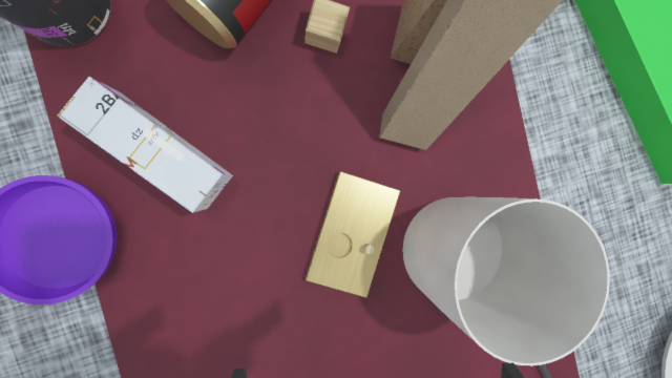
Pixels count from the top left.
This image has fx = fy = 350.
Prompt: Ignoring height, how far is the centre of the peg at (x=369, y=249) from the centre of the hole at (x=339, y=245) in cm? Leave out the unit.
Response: 2.3

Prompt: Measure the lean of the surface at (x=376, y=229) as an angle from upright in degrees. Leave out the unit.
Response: 90

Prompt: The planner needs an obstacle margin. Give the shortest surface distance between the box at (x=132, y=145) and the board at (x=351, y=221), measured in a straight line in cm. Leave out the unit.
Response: 8.0

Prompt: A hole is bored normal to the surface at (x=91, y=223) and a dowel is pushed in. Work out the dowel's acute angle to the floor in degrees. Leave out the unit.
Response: 90

